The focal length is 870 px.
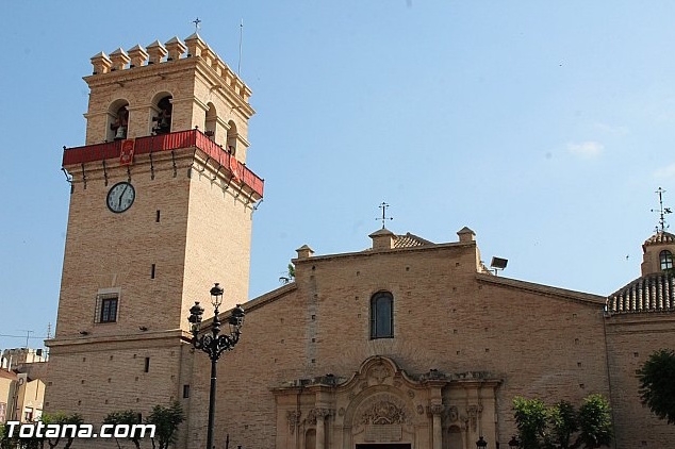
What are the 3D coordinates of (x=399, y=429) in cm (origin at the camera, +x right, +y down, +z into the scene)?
(206, 678, 2869)

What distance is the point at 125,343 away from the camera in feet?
107

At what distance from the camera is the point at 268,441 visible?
30.0 metres

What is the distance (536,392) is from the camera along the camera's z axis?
2712 cm

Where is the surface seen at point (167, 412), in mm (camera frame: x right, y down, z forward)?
(-5851, 6475, 29875)

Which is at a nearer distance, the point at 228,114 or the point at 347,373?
the point at 347,373

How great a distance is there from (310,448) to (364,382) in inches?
118

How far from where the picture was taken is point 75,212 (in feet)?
118

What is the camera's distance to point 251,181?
126 ft

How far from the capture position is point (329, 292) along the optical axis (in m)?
31.2

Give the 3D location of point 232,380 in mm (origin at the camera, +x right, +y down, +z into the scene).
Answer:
(-3776, 5616, 31219)

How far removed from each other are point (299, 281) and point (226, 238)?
5.69 meters

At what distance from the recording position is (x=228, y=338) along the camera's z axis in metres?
19.8

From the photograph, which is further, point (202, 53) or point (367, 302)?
point (202, 53)

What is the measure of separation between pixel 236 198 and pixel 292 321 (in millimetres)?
8184

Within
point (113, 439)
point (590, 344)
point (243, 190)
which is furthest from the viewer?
point (243, 190)

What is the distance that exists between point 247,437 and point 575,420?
11416mm

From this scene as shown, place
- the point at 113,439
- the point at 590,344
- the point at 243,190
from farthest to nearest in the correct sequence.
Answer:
the point at 243,190, the point at 113,439, the point at 590,344

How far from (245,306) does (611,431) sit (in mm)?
13611

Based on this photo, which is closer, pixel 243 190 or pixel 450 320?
pixel 450 320

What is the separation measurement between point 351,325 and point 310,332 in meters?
1.59

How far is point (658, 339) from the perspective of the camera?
2644cm

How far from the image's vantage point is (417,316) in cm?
2961
